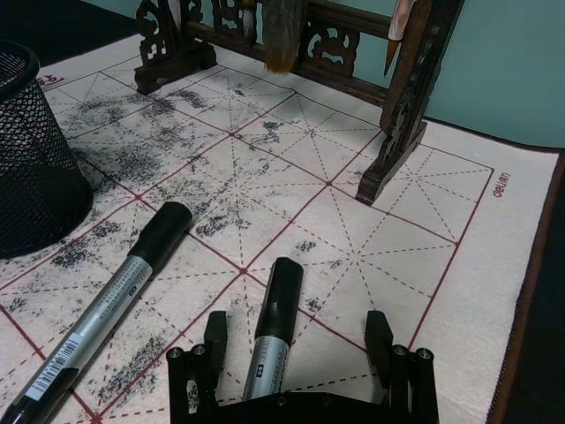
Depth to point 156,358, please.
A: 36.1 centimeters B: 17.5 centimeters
B
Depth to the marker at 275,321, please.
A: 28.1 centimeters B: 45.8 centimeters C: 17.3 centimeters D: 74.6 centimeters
C
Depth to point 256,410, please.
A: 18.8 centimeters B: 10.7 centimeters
B
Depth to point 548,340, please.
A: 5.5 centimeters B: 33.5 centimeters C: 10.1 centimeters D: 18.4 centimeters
D
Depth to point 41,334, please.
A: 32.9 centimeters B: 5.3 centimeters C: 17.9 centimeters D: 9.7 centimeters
C
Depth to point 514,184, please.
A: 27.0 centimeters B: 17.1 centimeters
A
